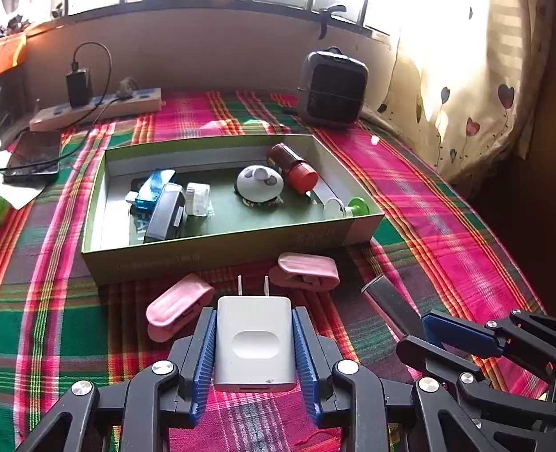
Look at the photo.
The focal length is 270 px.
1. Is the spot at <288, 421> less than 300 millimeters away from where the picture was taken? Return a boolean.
true
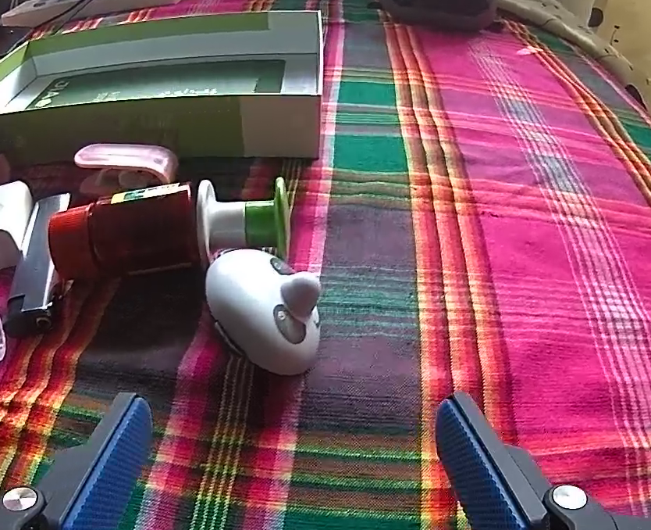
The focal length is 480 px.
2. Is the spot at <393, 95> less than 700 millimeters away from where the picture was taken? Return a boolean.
true
